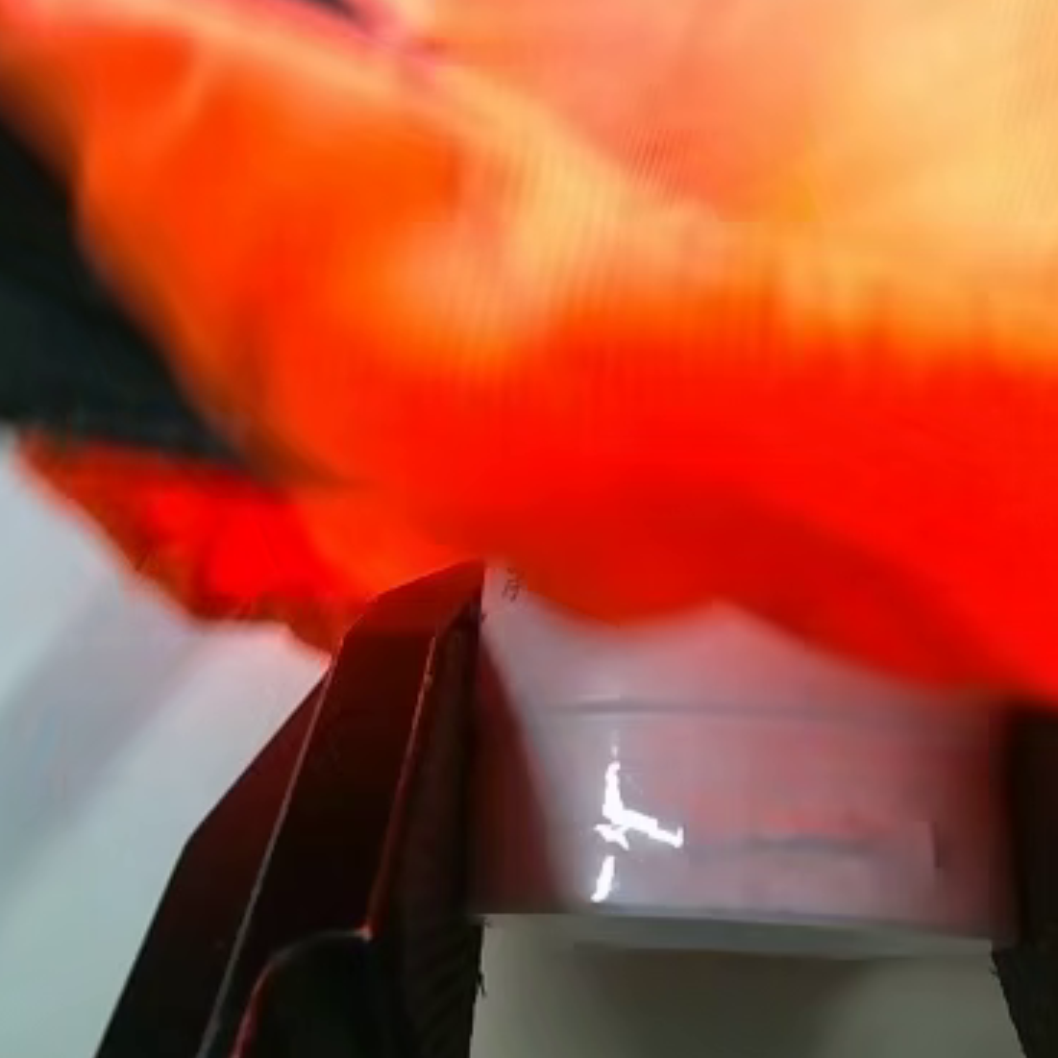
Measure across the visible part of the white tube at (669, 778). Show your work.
Real span ≈ 3.5 cm
Edges: (483, 744), (1005, 840)
Span in pixels = √((1005 − 483)² + (840 − 744)²) = 531 px
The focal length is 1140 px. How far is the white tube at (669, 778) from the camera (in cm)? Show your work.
Distance = focal length × real span ÷ span in pixels = 1140 × 3.5 ÷ 531 = 7.5 cm
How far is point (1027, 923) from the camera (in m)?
0.08
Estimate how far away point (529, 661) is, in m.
0.08
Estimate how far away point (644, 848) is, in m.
0.07
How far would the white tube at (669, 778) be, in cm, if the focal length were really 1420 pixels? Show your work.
Distance = focal length × real span ÷ span in pixels = 1420 × 3.5 ÷ 531 = 9.4 cm
